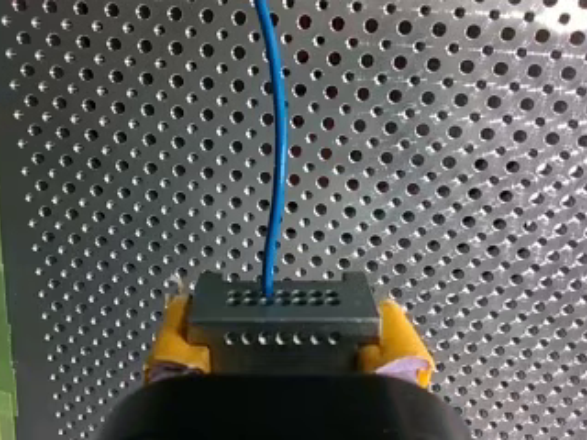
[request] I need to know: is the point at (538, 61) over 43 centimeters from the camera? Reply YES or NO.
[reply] NO
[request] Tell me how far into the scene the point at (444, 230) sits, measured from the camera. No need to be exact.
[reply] 38 centimeters
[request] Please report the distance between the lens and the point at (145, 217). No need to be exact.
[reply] 40 centimeters
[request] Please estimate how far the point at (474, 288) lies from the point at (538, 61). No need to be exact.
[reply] 16 centimeters
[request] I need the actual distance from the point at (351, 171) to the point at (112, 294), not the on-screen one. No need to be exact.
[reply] 21 centimeters
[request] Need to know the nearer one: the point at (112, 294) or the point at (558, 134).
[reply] the point at (558, 134)
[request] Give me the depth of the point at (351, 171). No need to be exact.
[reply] 37 centimeters
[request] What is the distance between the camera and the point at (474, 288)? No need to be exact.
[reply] 40 centimeters
